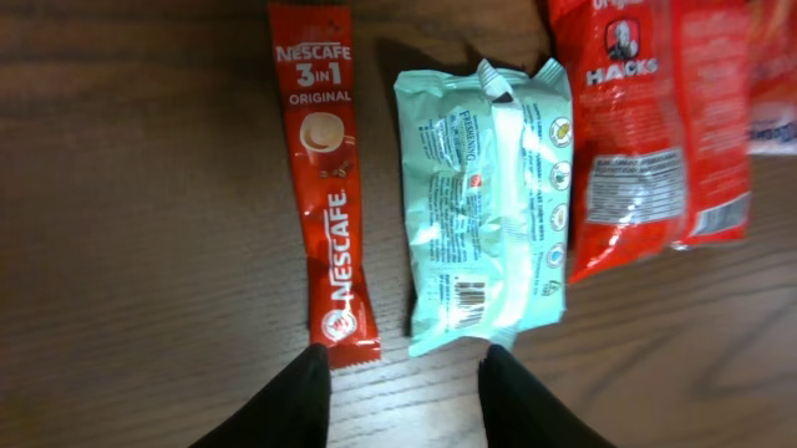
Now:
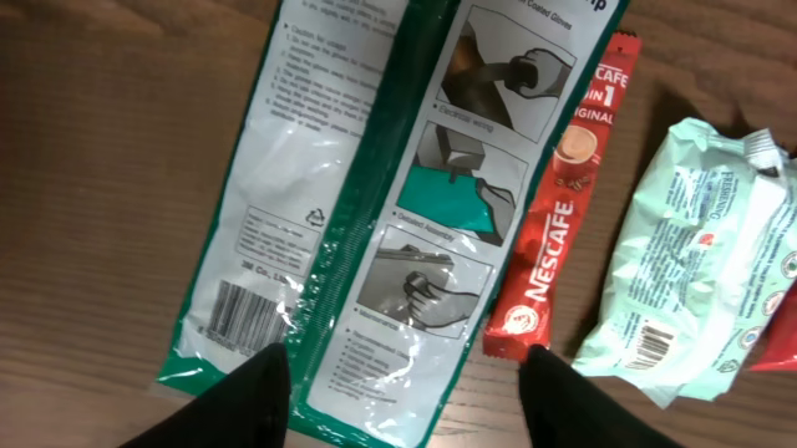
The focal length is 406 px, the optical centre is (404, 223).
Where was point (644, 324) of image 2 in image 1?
[455, 281]
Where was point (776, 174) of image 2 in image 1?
[510, 99]
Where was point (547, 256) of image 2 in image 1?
[337, 254]
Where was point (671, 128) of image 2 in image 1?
[396, 86]
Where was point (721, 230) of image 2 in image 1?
[483, 168]
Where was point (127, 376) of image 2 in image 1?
out of view
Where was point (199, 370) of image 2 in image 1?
out of view
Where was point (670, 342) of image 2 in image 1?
[484, 290]
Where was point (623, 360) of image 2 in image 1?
[450, 323]
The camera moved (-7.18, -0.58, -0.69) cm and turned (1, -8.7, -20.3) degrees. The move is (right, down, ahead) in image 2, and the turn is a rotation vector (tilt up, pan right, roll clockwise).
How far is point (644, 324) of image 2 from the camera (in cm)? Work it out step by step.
In image 1: (455, 281)
Lens distortion: small
With the camera's turn undone = (455, 281) rotated by (-1, 8.7, 20.3) degrees = (493, 315)
Shift in x = 493 - 644 = -151 px
Pixels from centre = 493 - 404 = 89 px
Depth = (focal length × move right - pixels from centre × move ahead) / shift = (406 × (-7.18) - 89 × (-0.69)) / (-151) = (-2915.08 - (-61.41)) / (-151) = -2853.67 / (-151) = 18.9 cm
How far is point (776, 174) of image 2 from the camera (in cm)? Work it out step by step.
In image 1: (510, 99)
Lens distortion: small
With the camera's turn undone = (510, 99) rotated by (-1, 8.7, 20.3) degrees = (616, 157)
Shift in x = 616 - 776 = -160 px
Pixels from centre = 616 - 404 = 212 px
Depth = (focal length × move right - pixels from centre × move ahead) / shift = (406 × (-7.18) - 212 × (-0.69)) / (-160) = (-2915.08 - (-146.28)) / (-160) = -2768.8 / (-160) = 17.3 cm
